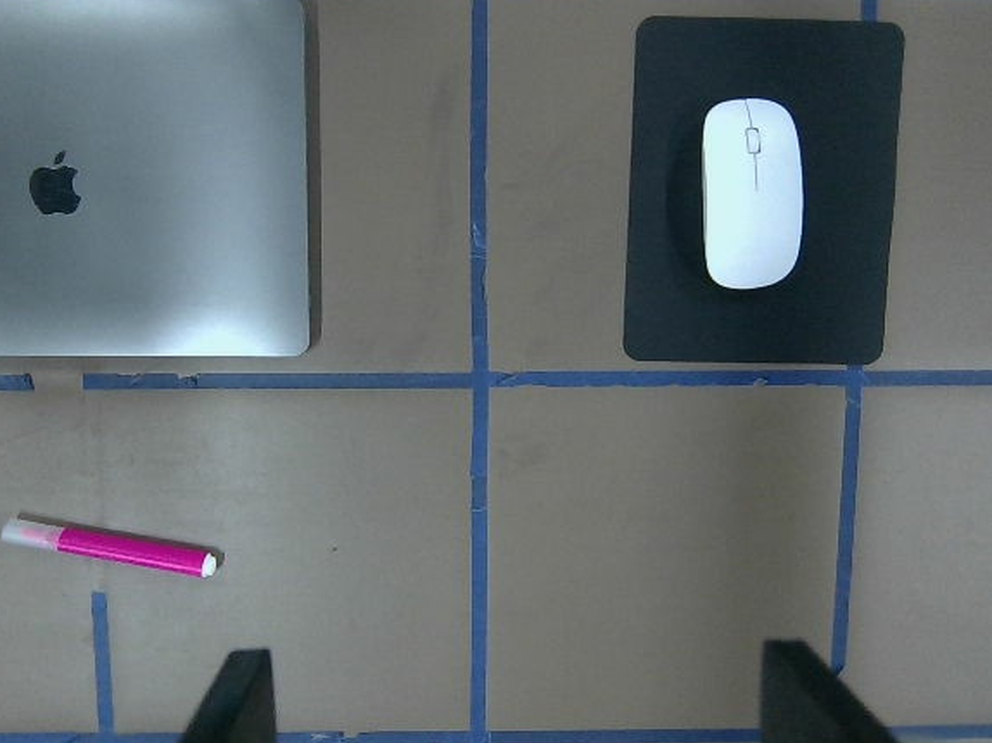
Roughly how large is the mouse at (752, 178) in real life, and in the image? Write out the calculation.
Actual span: about 11.1 cm
Edges: (751, 99), (755, 289)
Span in the image = sqrt((755 - 751)^2 + (289 - 99)^2) = 190 px
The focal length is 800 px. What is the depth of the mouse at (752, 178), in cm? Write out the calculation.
Depth = focal length * actual span / span in the image = 800 * 11.1 / 190 = 46.7 cm
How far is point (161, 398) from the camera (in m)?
0.493
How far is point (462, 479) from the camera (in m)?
0.505
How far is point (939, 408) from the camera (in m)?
0.507
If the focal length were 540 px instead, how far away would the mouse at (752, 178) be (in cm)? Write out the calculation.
Depth = focal length * actual span / span in the image = 540 * 11.1 / 190 = 31.5 cm
